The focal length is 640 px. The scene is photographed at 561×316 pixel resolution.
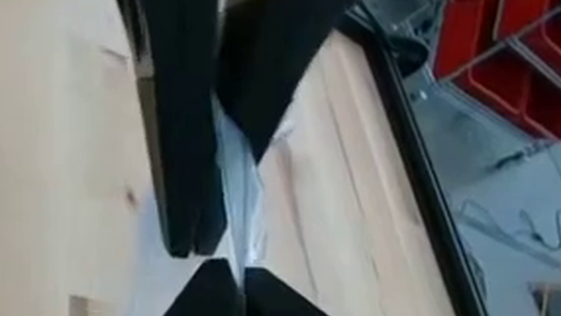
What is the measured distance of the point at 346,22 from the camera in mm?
631

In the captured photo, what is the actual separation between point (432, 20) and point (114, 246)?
120.77 inches

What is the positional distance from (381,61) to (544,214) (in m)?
3.378

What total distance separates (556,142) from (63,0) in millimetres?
3609

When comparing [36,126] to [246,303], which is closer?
[246,303]

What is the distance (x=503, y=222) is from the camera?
3.431 metres

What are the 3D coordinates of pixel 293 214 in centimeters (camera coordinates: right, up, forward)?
(0.7, -3.7, 41.8)

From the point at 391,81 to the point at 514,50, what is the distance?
2545 mm

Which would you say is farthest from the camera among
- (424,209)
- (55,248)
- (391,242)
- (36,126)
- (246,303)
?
(424,209)

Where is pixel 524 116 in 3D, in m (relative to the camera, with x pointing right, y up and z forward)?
(1.192, 0.201, 3.398)

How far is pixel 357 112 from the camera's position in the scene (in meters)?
0.568

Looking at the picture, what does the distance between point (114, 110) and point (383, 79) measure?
36.6 cm

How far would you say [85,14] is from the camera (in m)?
0.353

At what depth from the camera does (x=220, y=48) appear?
0.116 m

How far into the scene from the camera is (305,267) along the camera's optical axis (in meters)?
0.399

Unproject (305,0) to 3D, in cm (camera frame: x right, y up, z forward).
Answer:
(0.4, 2.7, 11.2)

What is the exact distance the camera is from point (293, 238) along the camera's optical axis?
40.5cm

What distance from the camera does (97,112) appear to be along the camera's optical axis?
322mm

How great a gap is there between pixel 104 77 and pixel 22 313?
148 millimetres

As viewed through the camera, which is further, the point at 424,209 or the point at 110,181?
the point at 424,209

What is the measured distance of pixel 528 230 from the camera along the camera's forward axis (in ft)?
11.957

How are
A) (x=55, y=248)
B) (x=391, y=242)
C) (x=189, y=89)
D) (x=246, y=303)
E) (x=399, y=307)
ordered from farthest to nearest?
(x=391, y=242) > (x=399, y=307) > (x=55, y=248) > (x=189, y=89) > (x=246, y=303)

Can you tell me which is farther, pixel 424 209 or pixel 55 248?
pixel 424 209
